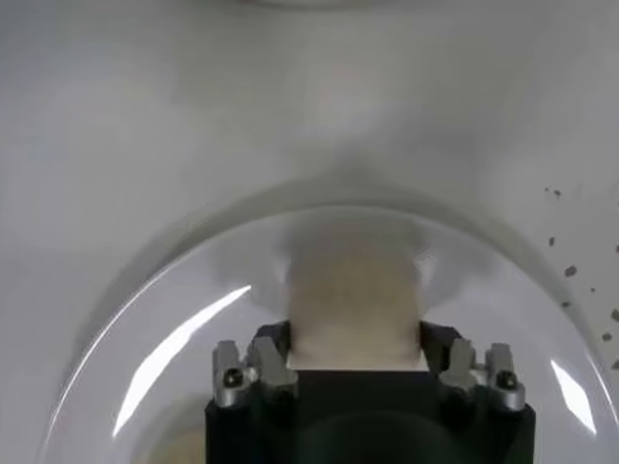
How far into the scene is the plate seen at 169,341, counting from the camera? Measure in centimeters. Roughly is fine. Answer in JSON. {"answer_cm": 23}
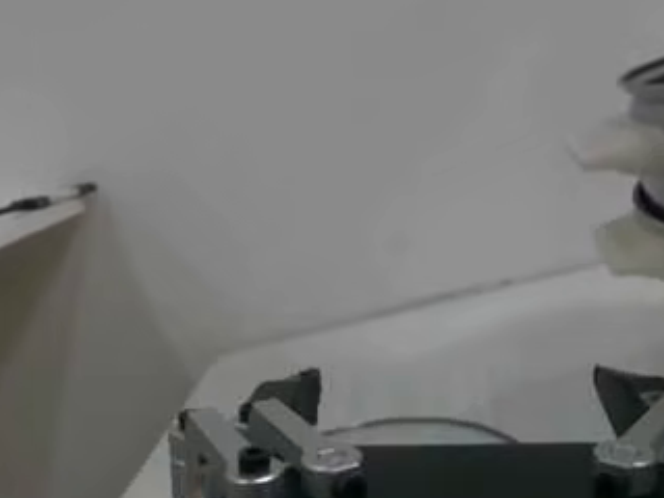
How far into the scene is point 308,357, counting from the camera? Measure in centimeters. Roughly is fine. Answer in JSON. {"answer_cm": 71}
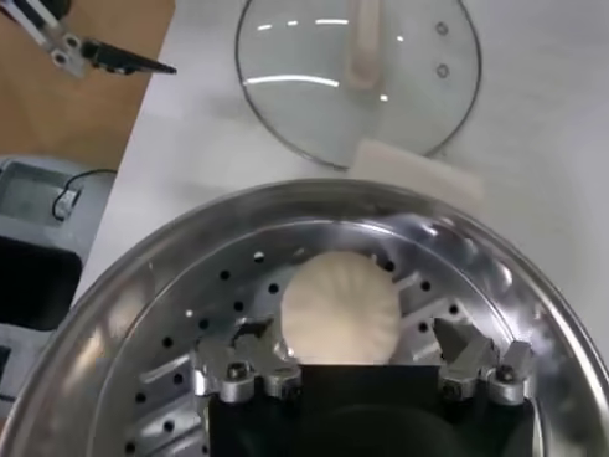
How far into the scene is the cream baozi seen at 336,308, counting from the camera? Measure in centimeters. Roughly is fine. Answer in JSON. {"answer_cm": 23}
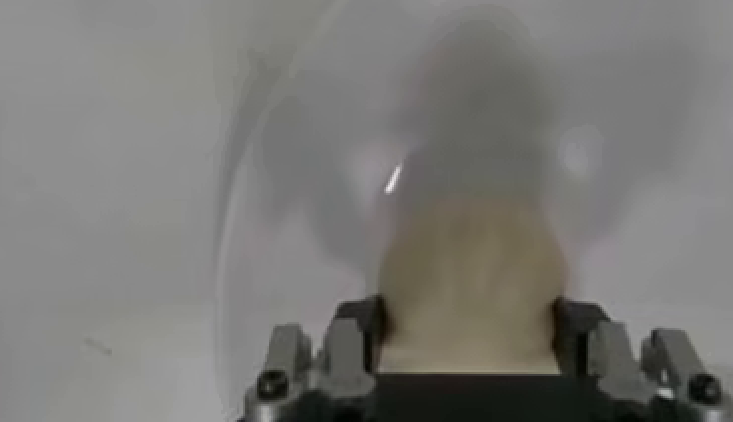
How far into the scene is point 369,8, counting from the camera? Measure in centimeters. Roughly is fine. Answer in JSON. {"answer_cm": 22}
